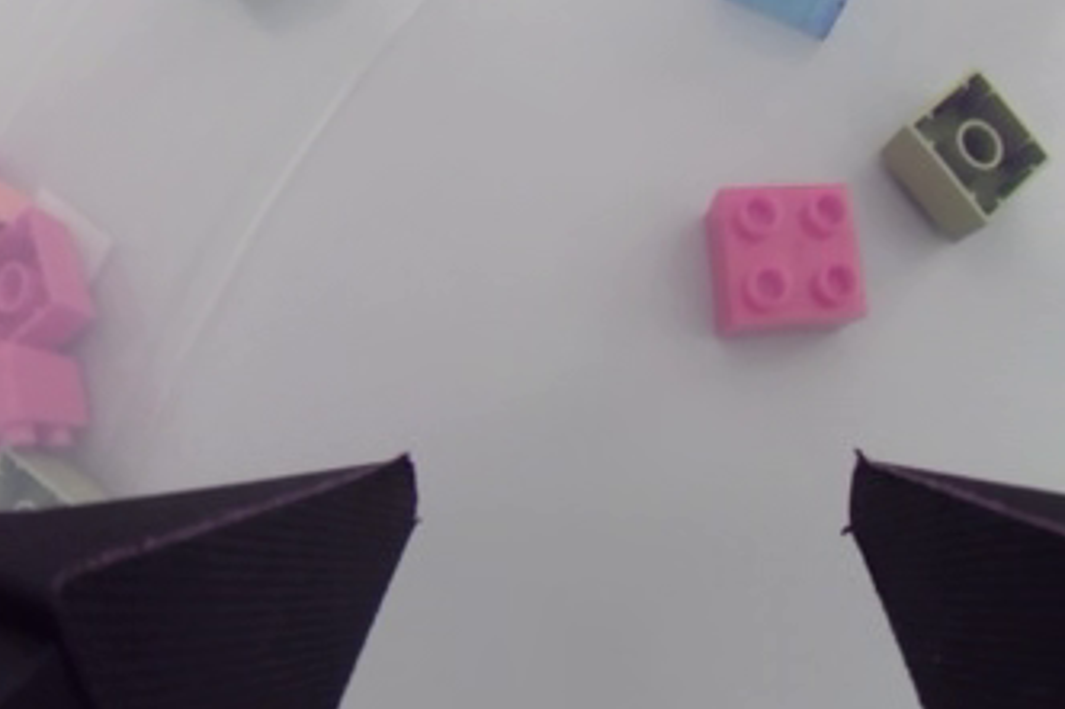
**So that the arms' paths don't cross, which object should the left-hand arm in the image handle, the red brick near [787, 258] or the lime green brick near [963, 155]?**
The red brick

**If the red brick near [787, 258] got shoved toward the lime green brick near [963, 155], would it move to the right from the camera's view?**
Yes

